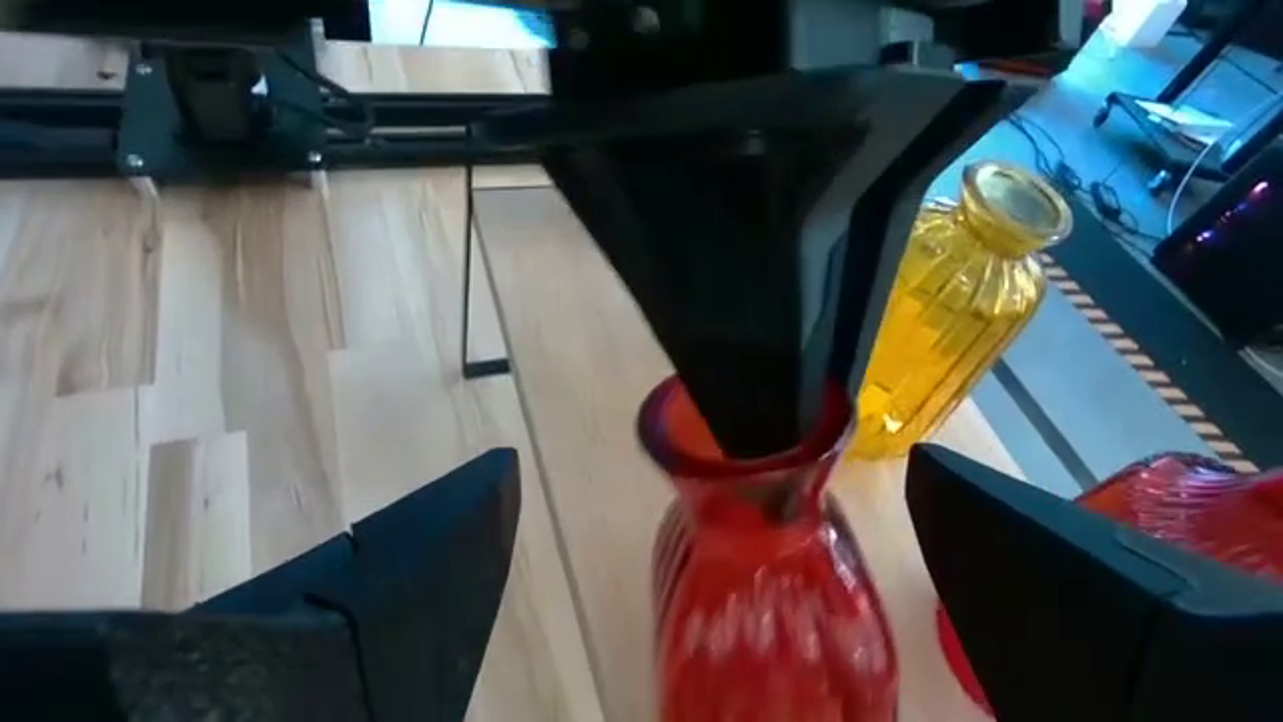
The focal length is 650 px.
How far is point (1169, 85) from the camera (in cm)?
312.0
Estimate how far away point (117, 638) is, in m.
0.036
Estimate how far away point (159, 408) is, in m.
0.353
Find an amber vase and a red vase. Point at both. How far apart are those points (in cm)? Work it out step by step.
Amber vase: pixel (969, 287), depth: about 19.9 cm
Red vase: pixel (772, 632), depth: about 12.8 cm
Gap in the image plane: about 10.6 cm
Depth gap = 19.9 - 12.8 = 7.1 cm
Total distance = sqrt(gap in the image plane^2 + depth gap^2) = sqrt(10.6^2 + 7.1^2) = 12.8 cm
